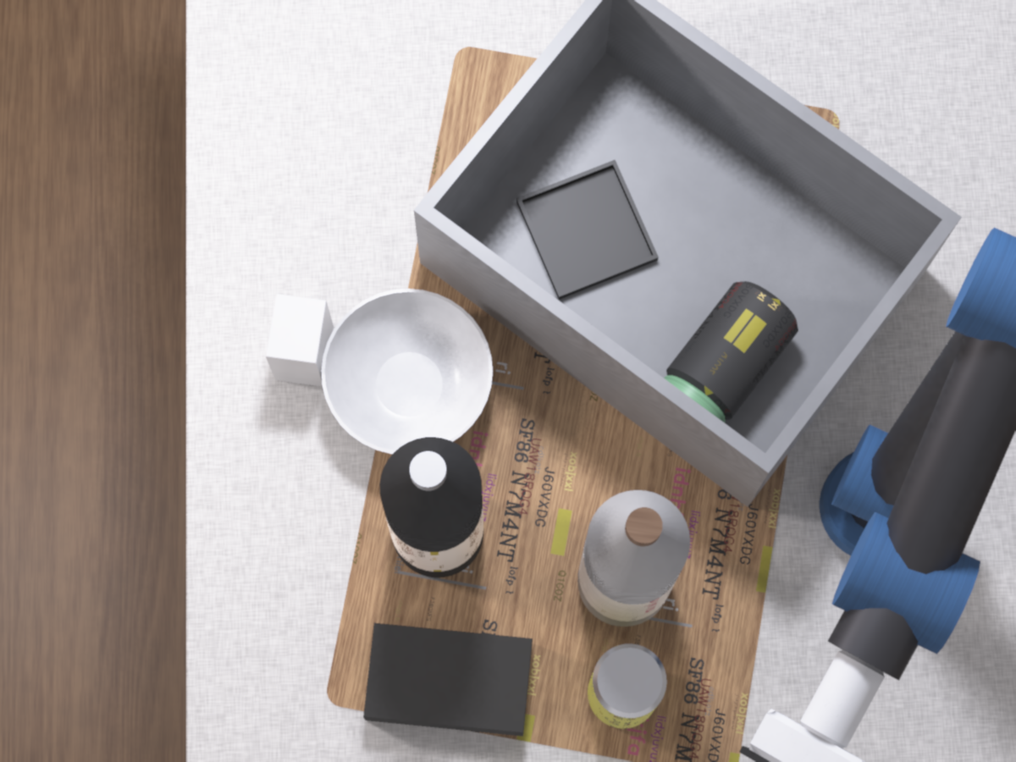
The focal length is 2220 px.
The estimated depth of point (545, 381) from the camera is 2.17 m.
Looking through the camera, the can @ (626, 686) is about 1.98 m away.
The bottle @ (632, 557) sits 1.85 m from the camera.
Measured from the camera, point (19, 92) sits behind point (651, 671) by 0.93 m.
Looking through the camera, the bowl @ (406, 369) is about 2.16 m away.
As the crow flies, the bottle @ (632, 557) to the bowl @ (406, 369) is 0.41 m.
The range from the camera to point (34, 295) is 2.85 m.
